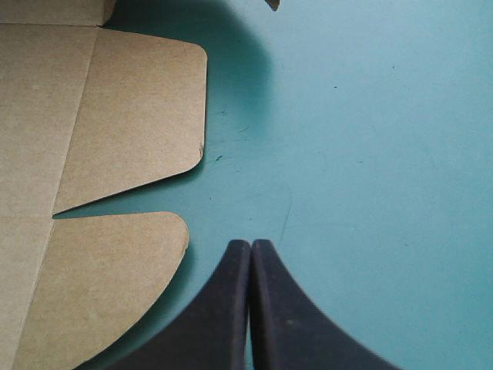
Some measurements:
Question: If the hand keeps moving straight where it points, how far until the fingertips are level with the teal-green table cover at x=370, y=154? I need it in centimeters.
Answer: 16.0 cm.

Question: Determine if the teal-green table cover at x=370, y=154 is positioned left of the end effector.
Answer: No.

